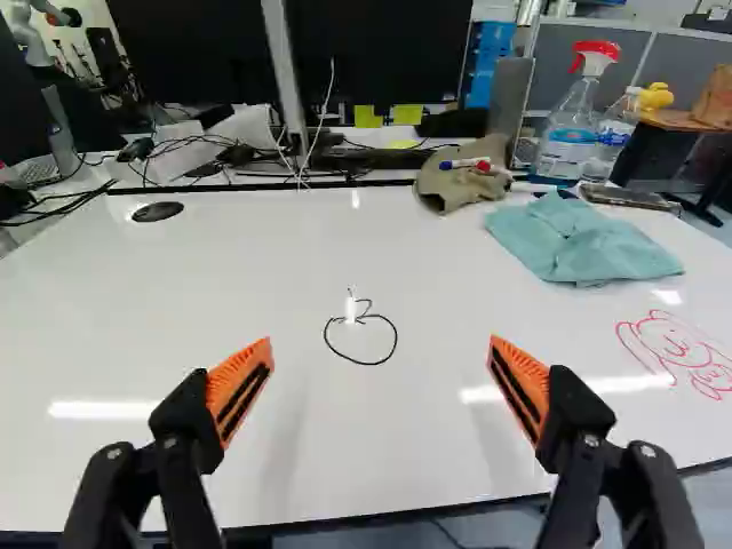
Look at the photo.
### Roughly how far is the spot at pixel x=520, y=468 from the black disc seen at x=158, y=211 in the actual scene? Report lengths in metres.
Straight line: 0.651 metres.

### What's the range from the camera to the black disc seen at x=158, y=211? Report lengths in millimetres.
499 millimetres.

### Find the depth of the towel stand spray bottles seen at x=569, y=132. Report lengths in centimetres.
I'd estimate 56.5 centimetres.

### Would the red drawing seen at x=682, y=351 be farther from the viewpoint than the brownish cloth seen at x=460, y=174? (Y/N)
N

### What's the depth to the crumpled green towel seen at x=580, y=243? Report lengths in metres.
Estimated at 0.395 metres.

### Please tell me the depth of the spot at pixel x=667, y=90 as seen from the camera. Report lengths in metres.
About 1.635 metres from the camera.

